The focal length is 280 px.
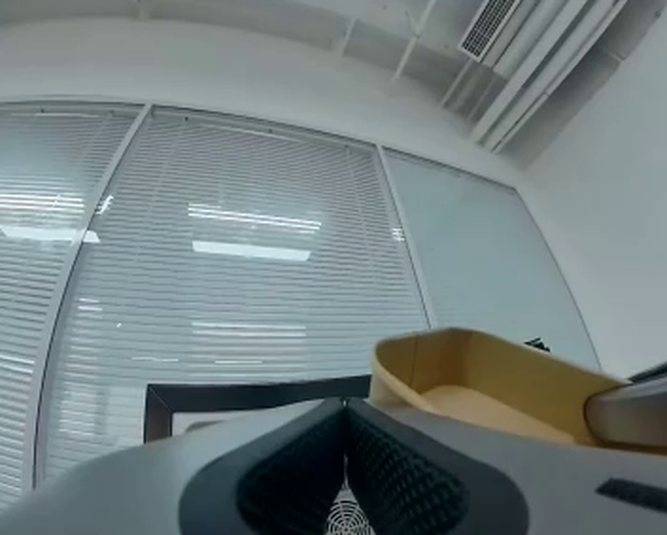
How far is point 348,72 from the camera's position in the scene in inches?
70.33

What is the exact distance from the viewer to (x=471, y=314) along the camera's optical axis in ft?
3.360

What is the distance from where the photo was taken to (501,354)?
151 mm

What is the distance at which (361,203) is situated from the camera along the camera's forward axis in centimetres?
114.4

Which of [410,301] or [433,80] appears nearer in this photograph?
[410,301]

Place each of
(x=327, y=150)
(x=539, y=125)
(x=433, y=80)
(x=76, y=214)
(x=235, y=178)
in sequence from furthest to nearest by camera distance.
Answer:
1. (x=433, y=80)
2. (x=539, y=125)
3. (x=327, y=150)
4. (x=235, y=178)
5. (x=76, y=214)

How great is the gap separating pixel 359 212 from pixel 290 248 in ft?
1.136

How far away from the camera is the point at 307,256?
36.58 inches

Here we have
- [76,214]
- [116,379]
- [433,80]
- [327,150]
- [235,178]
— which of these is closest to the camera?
[116,379]

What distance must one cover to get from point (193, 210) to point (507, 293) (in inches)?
51.27

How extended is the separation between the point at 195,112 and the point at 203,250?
0.738 meters

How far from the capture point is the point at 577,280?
136.8cm

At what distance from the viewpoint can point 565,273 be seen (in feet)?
4.612

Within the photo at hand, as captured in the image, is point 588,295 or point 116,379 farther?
point 588,295

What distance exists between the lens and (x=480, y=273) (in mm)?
1161

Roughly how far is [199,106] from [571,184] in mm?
2206

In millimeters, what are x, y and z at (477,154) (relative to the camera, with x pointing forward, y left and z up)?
(1763, -993, 782)

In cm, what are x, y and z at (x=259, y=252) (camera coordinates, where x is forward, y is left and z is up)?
(88.1, 23.1, 4.7)

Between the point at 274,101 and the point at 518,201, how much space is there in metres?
1.620

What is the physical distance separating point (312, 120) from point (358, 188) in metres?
0.487

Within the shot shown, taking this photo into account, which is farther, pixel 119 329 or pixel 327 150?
pixel 327 150

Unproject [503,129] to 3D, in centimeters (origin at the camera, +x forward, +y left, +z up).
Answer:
(169.7, -119.2, 96.3)

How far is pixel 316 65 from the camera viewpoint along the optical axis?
1709mm
